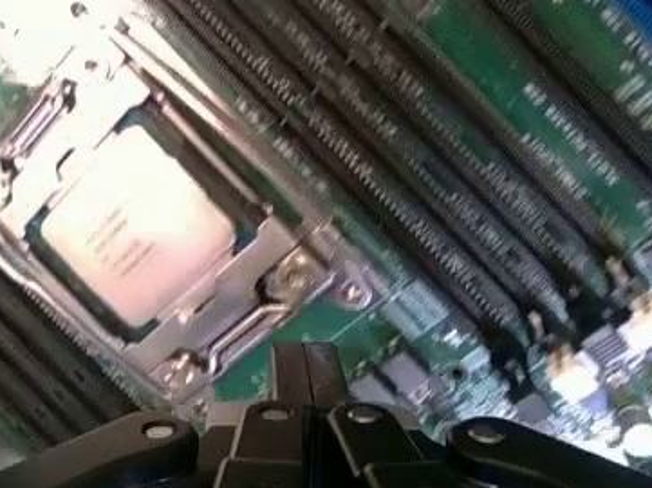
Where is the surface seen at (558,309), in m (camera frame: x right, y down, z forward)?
(0.051, 0.014, 0.164)

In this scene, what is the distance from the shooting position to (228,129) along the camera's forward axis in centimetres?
16.4

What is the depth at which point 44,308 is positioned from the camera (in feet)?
0.65

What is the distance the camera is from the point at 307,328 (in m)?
0.18

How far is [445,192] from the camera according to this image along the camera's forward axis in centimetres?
16.0

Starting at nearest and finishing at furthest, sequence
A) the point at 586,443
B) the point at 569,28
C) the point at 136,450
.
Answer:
the point at 136,450
the point at 569,28
the point at 586,443

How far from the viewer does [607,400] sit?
6.91 inches

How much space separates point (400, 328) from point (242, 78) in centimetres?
7.1

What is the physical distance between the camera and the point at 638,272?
6.14 inches

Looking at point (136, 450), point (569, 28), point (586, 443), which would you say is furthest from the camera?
point (586, 443)

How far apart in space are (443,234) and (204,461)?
78 mm

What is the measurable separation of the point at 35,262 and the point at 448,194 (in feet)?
0.35

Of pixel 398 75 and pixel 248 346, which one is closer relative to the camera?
pixel 398 75

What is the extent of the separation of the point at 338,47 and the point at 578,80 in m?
0.05

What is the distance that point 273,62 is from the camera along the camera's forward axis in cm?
15.6

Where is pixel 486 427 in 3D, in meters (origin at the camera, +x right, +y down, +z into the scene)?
(0.024, 0.028, 0.114)

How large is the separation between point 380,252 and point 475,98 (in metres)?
0.04

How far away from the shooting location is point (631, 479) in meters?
0.10

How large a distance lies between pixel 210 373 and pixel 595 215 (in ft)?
0.33

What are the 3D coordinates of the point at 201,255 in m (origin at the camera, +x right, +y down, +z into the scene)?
(-0.030, 0.003, 0.172)

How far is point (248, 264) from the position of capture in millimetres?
170

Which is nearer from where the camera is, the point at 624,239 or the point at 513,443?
the point at 513,443

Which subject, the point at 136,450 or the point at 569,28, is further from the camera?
the point at 569,28
